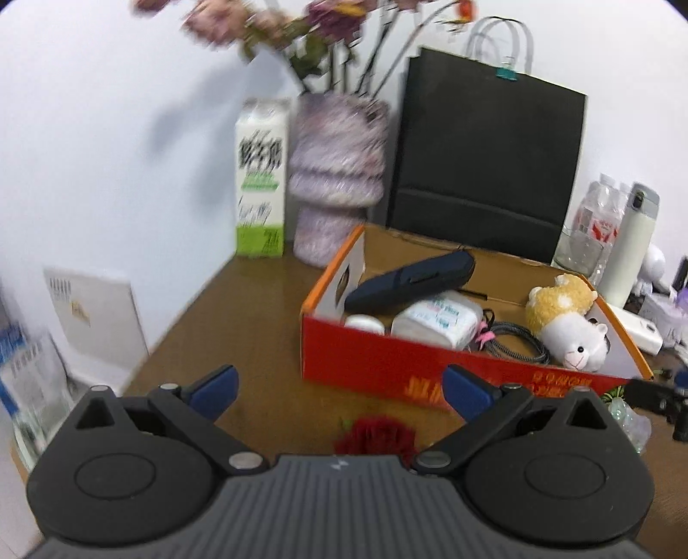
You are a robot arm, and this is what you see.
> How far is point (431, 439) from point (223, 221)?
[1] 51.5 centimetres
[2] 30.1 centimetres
[1] 51.5 centimetres
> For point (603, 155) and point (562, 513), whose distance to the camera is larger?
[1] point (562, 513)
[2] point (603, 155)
[2] point (603, 155)
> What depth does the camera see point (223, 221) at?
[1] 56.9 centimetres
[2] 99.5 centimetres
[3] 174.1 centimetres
[1] 56.9 centimetres
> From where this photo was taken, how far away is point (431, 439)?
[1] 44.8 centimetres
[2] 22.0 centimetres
[2] 22.0 centimetres
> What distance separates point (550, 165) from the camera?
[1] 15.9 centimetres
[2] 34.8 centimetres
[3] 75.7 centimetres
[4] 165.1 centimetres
[2] 34.8 centimetres
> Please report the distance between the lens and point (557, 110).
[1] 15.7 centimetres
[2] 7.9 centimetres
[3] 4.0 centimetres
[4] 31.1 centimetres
[4] 31.1 centimetres
